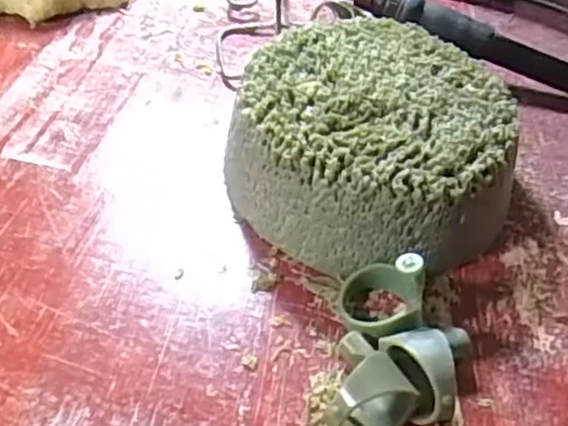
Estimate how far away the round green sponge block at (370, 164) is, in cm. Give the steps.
Endpoints: (224, 146), (518, 146)
Physical span ~ 11.1 cm
Span in the image = 518 - 224 = 294 px
Focal length ~ 650 px
Depth = focal length * physical span / span in the image = 650 * 11.1 / 294 = 24.5 cm
